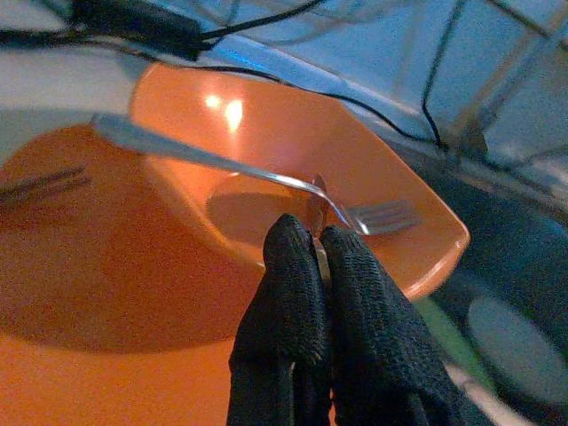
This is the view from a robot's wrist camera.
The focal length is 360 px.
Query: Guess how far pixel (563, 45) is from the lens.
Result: 49.2 cm.
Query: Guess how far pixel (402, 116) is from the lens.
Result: 53.9 cm.
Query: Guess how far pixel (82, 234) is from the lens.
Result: 16.8 cm.
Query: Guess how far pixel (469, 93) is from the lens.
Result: 54.3 cm.
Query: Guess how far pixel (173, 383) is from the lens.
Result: 14.1 cm.
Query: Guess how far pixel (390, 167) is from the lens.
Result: 26.1 cm.
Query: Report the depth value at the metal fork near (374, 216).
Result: 24.3 cm.
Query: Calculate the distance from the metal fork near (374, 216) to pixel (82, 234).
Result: 17.4 cm.
